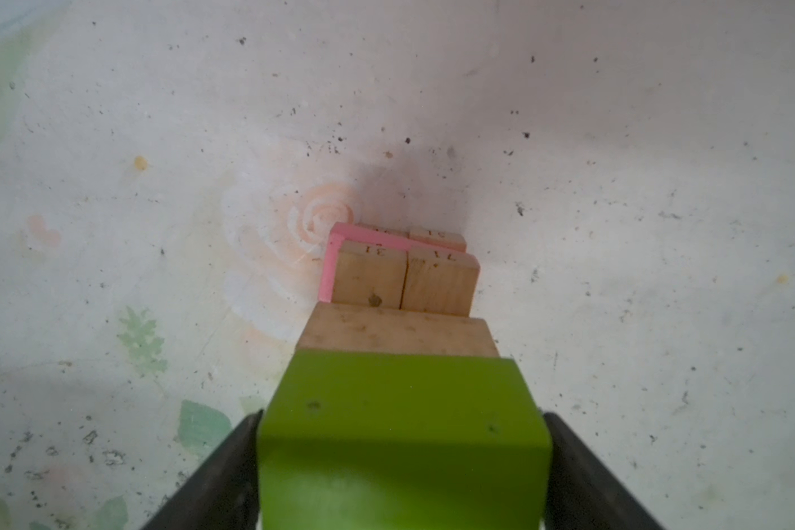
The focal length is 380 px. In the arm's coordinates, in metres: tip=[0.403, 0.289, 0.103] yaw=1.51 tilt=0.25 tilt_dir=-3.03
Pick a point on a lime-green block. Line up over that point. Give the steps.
Lime-green block: at (405, 444)
Going straight down, the gripper lands at: (395, 437)
Error right in the image: about 0.002 m
Error up in the image: about 0.011 m
Image right, in the arm's axes = (cos(yaw), sin(yaw)) = (cos(1.51), sin(1.51)) = (0.061, 0.998)
Image up, in the arm's axes = (-sin(yaw), cos(yaw)) = (-0.998, 0.061)
Move = error right * image right + error up * image up = 0.002 * (0.061, 0.998) + 0.011 * (-0.998, 0.061) = (-0.011, 0.003) m
Goal = tip + move = (0.403, 0.289) + (-0.011, 0.003) = (0.392, 0.292) m
Length of the move = sqrt((-0.011)^2 + 0.003^2) = 0.011 m
Lined up to begin with (within 0.02 m)? 0.011 < 0.02, so yes
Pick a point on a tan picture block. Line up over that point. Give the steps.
Tan picture block: at (345, 327)
Going straight down, the gripper lands at: (395, 437)
Error right in the image: about -0.017 m
Error up in the image: about 0.013 m
Image right, in the arm's axes = (cos(yaw), sin(yaw)) = (cos(1.51), sin(1.51)) = (0.061, 0.998)
Image up, in the arm's axes = (-sin(yaw), cos(yaw)) = (-0.998, 0.061)
Move = error right * image right + error up * image up = -0.017 * (0.061, 0.998) + 0.013 * (-0.998, 0.061) = (-0.014, -0.016) m
Goal = tip + move = (0.403, 0.289) + (-0.014, -0.016) = (0.389, 0.273) m
Length of the move = sqrt((-0.014)^2 + (-0.016)^2) = 0.021 m
Lined up to begin with (within 0.02 m)? 0.021 >= 0.02, so no
